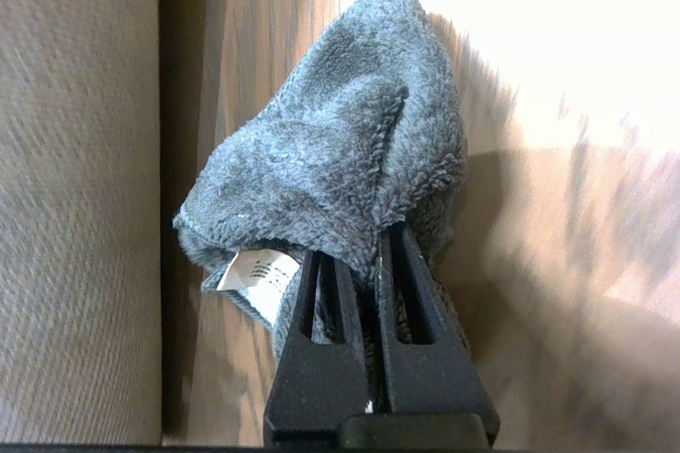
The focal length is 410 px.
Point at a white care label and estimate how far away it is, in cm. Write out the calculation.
Pixel: (262, 269)
Edges: (248, 300), (273, 250)
Size in pixels = sqrt((273 - 248)**2 + (300 - 250)**2) = 56 px
Actual size ~ 1.8 cm
Depth = focal length * actual size / size in pixels = 410 * 1.8 / 56 = 13.2 cm
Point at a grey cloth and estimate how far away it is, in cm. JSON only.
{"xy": [341, 164], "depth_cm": 10.9}
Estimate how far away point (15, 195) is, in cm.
14.9
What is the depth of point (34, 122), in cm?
14.3
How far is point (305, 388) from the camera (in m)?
0.075
